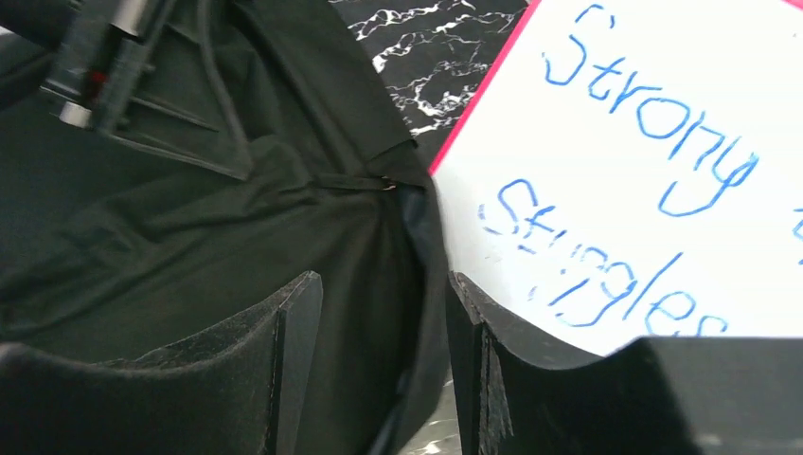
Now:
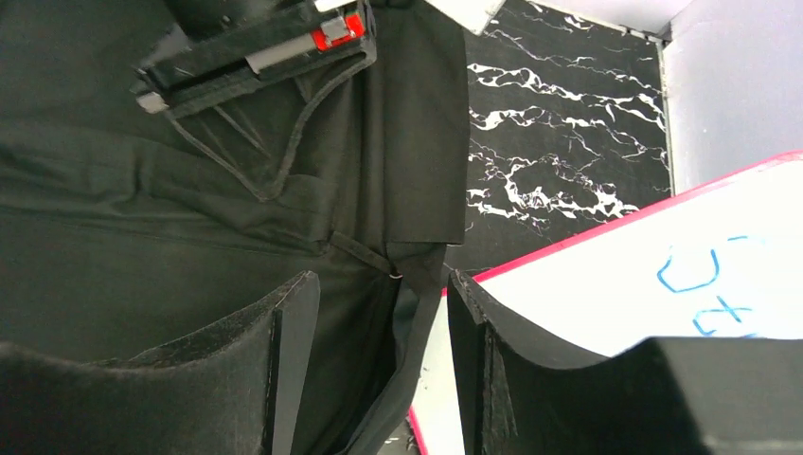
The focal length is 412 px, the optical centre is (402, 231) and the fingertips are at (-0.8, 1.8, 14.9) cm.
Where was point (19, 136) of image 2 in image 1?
[26, 261]
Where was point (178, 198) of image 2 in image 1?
[177, 225]
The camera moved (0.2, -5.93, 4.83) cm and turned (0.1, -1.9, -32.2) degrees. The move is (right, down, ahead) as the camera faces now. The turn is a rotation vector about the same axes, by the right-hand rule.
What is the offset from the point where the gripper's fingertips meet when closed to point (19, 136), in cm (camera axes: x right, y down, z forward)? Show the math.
Same point in image 1: (26, 261)
Lens distortion: small
With the camera's turn undone = (26, 261) rotated by (-0.1, 1.9, 32.2) degrees = (90, 65)
Parallax in x = 90 - 19 = 71 px
Pixels from centre = 90 - 402 = -312 px
Depth = (focal length * move right - pixels from centre * move ahead) / parallax = (412 * 0.2 - (-312) * 4.83) / 71 = (82.4 - (-1506.96)) / 71 = 1589.36 / 71 = 22.4 cm
Right of the camera: about -21.1 cm
Down from the camera: about -5.3 cm
From the fingertips = (right, down, depth) - fingertips = (-21.1, -5.3, 22.4) - (-0.8, 1.8, 14.9) = (-20.3, -7.1, 7.5) cm
Is that point where the fingertips would close? no
